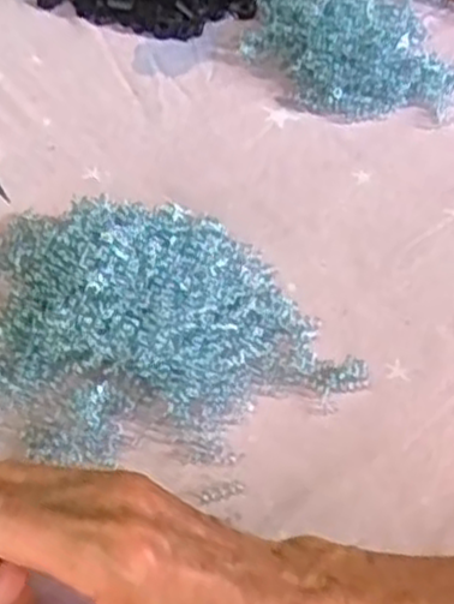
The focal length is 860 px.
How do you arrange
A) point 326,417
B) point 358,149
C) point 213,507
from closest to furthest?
1. point 213,507
2. point 326,417
3. point 358,149

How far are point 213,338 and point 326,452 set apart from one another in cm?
7.8

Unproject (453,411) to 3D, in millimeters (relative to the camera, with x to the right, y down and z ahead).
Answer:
(111, 55, 439)

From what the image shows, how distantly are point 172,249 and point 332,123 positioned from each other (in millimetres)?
207

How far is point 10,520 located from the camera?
0.27 metres

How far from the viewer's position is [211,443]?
41.0 cm

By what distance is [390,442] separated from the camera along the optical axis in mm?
423

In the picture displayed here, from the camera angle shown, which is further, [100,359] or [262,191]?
[262,191]

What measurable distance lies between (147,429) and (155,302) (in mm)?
62

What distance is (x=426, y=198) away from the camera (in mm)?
556

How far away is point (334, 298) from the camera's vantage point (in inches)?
19.18

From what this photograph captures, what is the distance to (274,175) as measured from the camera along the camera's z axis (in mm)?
553

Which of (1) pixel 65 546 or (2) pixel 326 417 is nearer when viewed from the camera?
(1) pixel 65 546

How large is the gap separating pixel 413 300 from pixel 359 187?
0.10m

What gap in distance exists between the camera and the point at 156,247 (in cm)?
43.7

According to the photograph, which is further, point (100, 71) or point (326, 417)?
point (100, 71)

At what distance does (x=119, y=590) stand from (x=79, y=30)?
495mm

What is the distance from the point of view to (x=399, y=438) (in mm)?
425

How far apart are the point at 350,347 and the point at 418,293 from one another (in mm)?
62

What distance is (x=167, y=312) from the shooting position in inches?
16.51

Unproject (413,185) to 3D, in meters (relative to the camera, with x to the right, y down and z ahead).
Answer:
(0.117, -0.073, 0.563)

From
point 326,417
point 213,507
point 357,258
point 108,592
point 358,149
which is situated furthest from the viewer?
point 358,149

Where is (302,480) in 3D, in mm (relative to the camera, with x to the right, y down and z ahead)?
(35, 84, 405)
